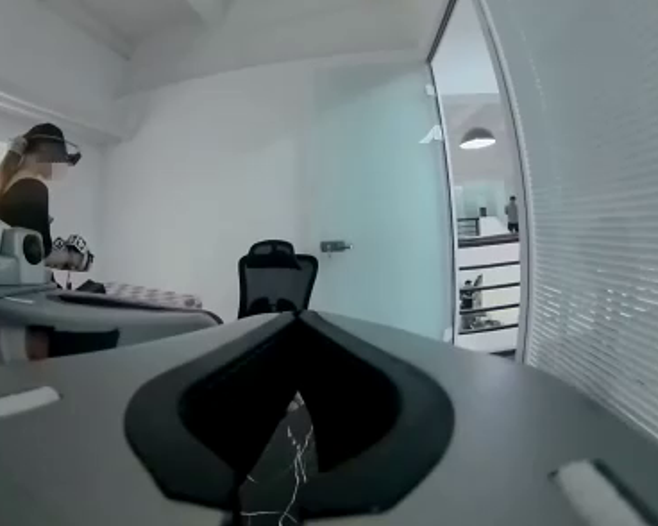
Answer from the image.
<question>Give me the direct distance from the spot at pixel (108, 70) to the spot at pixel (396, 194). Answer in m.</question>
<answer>I'd say 3.019 m.</answer>
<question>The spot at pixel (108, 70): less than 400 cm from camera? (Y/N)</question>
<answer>Y</answer>
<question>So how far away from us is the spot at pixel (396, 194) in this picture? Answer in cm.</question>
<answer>That's 180.5 cm.</answer>
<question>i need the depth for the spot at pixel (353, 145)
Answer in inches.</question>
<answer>Approximately 70.0 in.</answer>
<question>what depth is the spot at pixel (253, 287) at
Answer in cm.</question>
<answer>The depth is 168.8 cm.</answer>
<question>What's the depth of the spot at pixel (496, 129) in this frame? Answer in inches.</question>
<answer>80.6 in.</answer>
